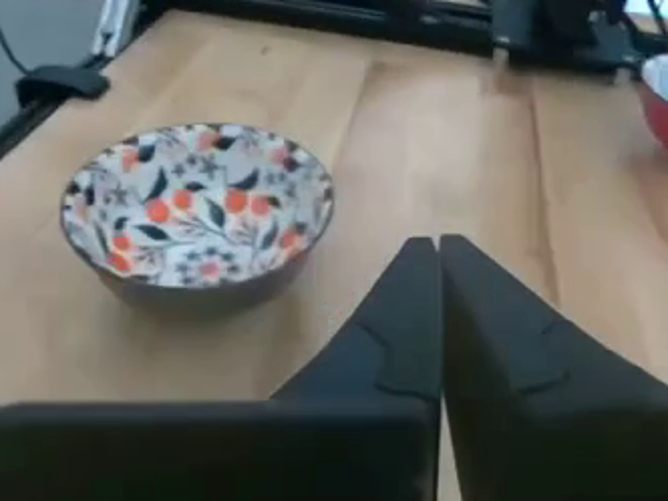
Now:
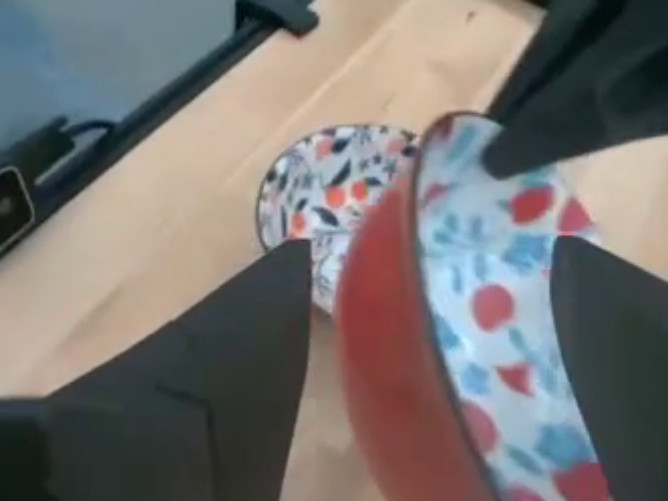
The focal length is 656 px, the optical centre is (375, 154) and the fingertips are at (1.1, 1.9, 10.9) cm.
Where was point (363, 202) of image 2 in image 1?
[190, 210]
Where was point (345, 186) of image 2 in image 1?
[165, 197]
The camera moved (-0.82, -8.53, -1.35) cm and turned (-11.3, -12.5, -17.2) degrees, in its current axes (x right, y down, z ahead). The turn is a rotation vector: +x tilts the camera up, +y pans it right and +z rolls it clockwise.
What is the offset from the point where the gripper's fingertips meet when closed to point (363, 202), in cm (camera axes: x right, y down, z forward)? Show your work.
Same point in image 1: (190, 210)
Lens distortion: small
Corrected for the turn = (190, 210) rotated by (11.3, 12.5, 17.2) degrees = (346, 47)
Disparity in y = 47 - 202 = -155 px
Pixels from centre = 47 - 154 = -107 px
Depth = (focal length * move down - pixels from centre * move ahead) / disparity = (656 * (-8.53) - (-107) * (-1.35)) / (-155) = (-5595.68 - 144.45) / (-155) = -5740.13 / (-155) = 37.0 cm
Right of the camera = (x - centre x) * depth / focal length = (363 - 375) * 37.0 / 656 = -0.7 cm
Down from the camera = (y - centre y) * depth / focal length = (202 - 154) * 37.0 / 656 = 2.7 cm
Offset = (right, down, depth) - fingertips = (-0.7, 2.7, 37.0) - (1.1, 1.9, 10.9) = (-1.8, 0.8, 26.1) cm
Would closing now pinch that exact spot? no
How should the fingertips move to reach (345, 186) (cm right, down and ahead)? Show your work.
Same point in image 1: (165, 197)
Lens distortion: small
Corrected for the turn = (165, 197) rotated by (11.3, 12.5, 17.2) degrees = (327, 28)
Disparity in y = 28 - 186 = -158 px
Pixels from centre = 28 - 154 = -126 px
Depth = (focal length * move down - pixels from centre * move ahead) / disparity = (656 * (-8.53) - (-126) * (-1.35)) / (-158) = (-5595.68 - 170.1) / (-158) = -5765.78 / (-158) = 36.5 cm
Right of the camera = (x - centre x) * depth / focal length = (345 - 375) * 36.5 / 656 = -1.7 cm
Down from the camera = (y - centre y) * depth / focal length = (186 - 154) * 36.5 / 656 = 1.8 cm
Offset = (right, down, depth) - fingertips = (-1.7, 1.8, 36.5) - (1.1, 1.9, 10.9) = (-2.8, -0.1, 25.6) cm
Would closing now pinch that exact spot? no
